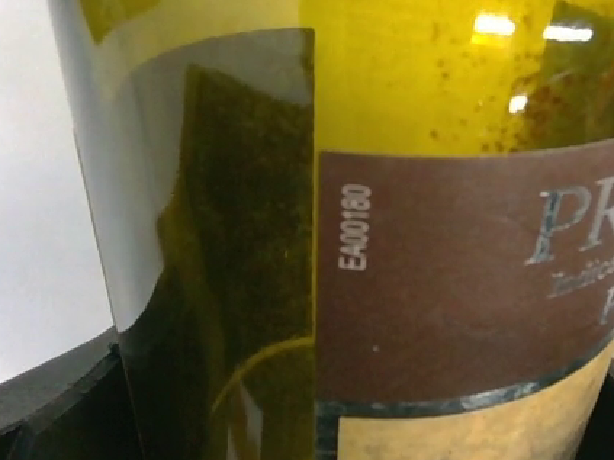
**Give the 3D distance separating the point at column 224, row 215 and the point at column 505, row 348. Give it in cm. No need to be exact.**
Approx. 3 cm

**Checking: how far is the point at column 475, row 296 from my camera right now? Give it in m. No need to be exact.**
Approx. 0.06 m

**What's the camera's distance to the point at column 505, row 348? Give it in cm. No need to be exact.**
Approx. 6 cm

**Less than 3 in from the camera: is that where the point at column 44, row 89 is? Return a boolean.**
False

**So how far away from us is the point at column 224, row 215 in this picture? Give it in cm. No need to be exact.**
Approx. 6 cm

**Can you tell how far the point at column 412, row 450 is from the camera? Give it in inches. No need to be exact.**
Approx. 3 in

